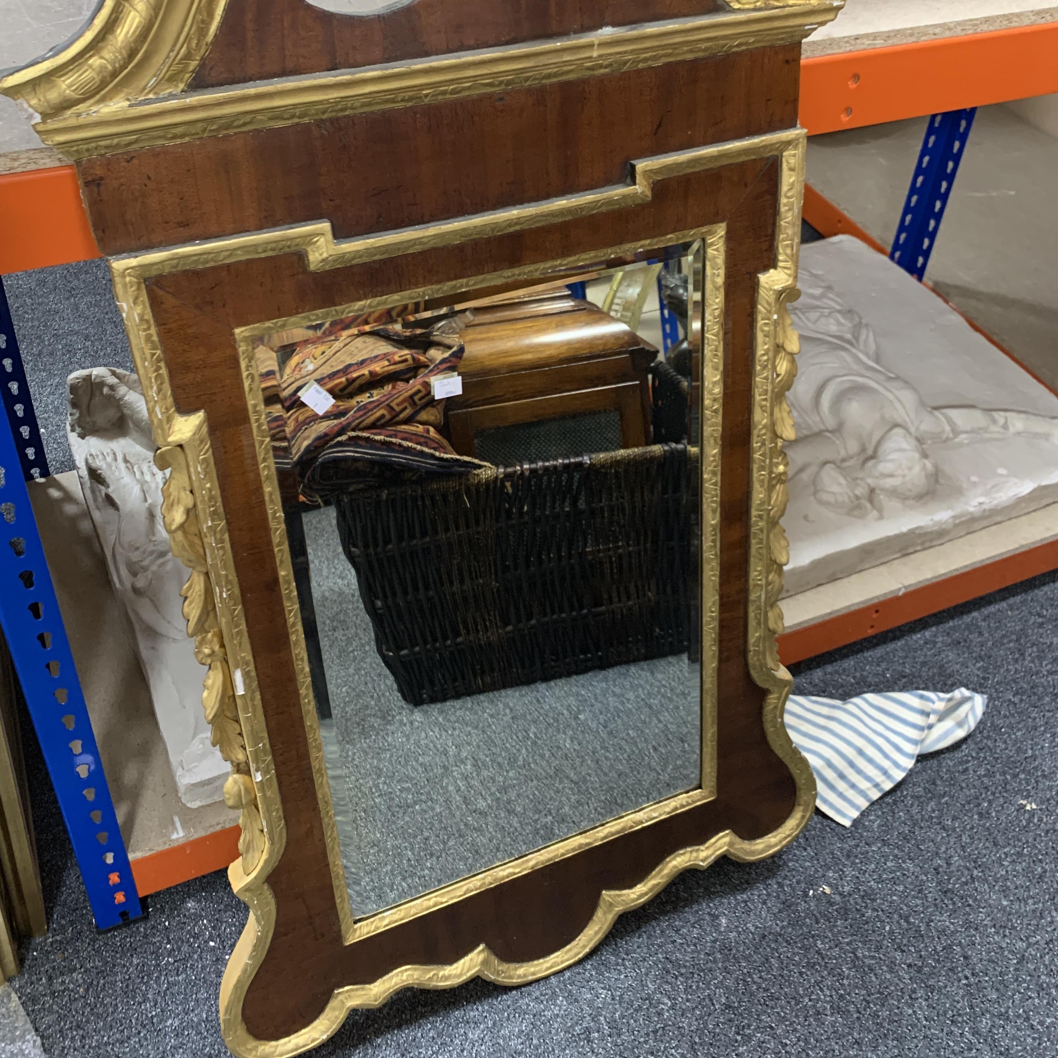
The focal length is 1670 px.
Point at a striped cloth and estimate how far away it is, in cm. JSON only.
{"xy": [875, 741], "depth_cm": 202.9}
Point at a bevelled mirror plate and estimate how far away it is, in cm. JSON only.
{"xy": [500, 556], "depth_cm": 168.1}
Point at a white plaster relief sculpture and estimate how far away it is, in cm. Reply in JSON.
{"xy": [144, 565], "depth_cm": 193.7}
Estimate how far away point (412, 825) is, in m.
1.685
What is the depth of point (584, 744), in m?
1.764
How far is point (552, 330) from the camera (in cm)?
160.9
